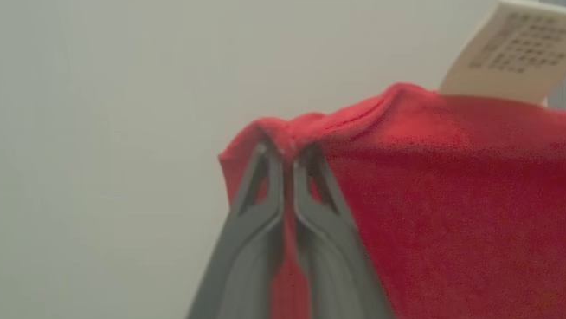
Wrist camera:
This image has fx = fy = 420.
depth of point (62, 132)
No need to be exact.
roughly 39 centimetres
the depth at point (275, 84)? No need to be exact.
roughly 42 centimetres
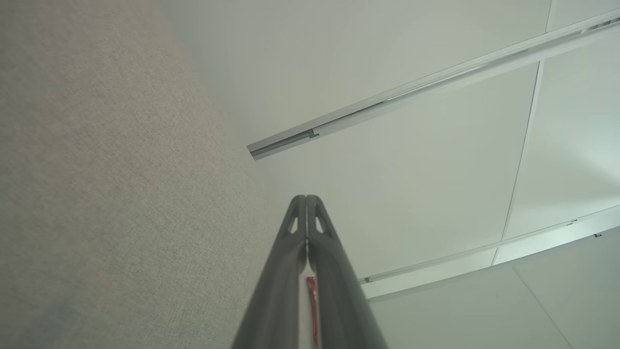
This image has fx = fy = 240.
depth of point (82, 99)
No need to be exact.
roughly 17 centimetres
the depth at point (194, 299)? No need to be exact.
roughly 21 centimetres
